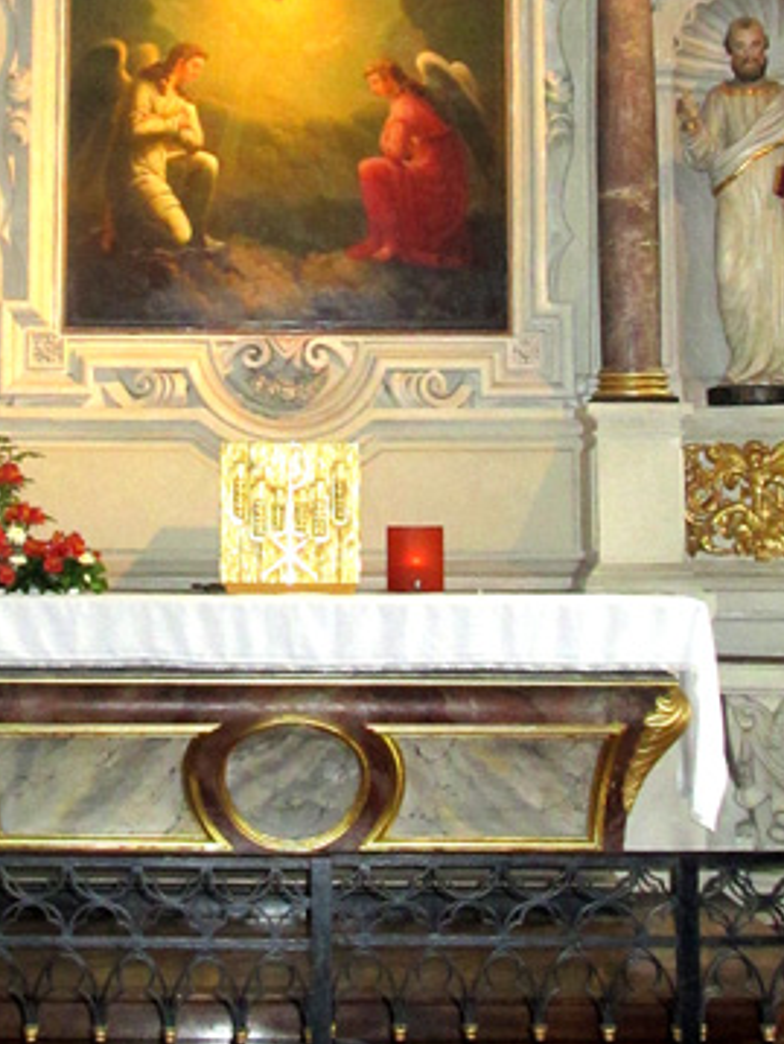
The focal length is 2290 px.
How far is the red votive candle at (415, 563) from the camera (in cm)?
791.4
